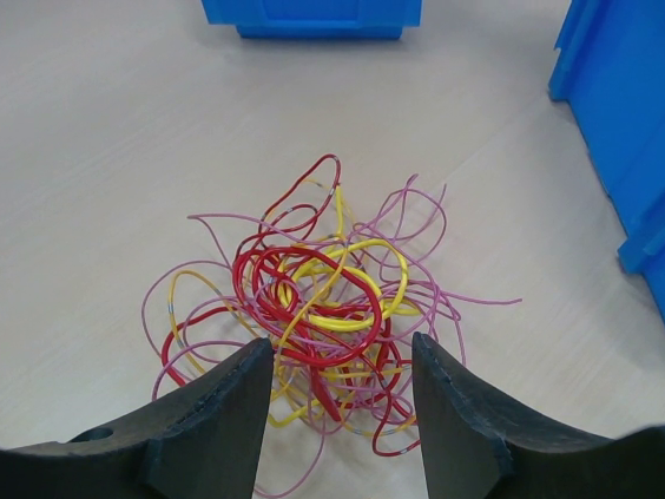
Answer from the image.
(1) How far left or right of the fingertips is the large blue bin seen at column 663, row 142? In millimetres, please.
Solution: 154 mm to the right
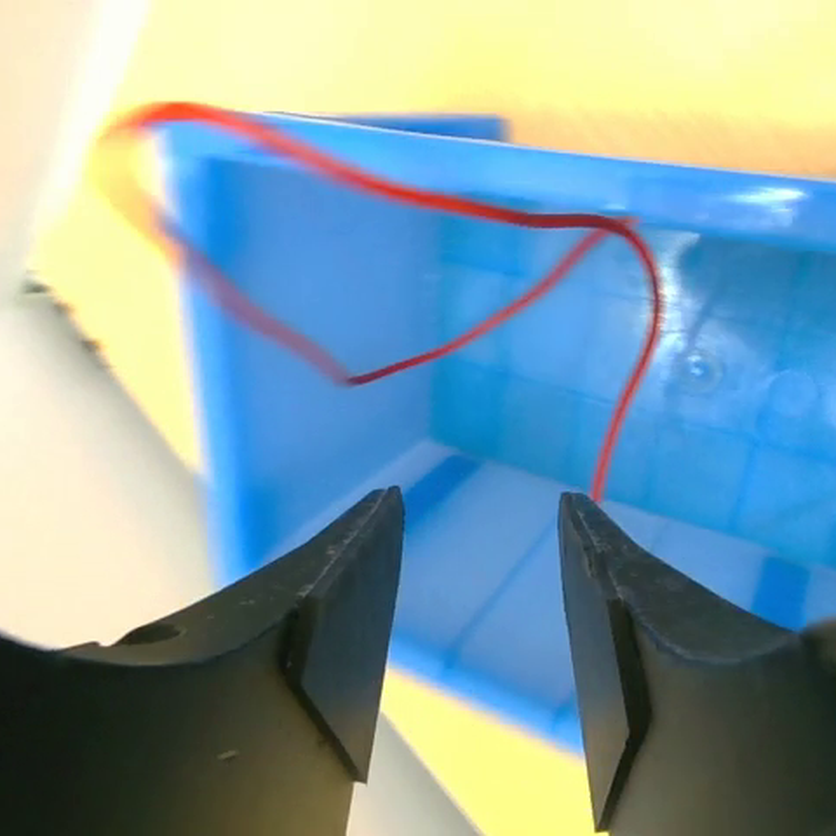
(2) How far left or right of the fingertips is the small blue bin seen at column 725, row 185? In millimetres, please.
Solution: 41 mm to the right
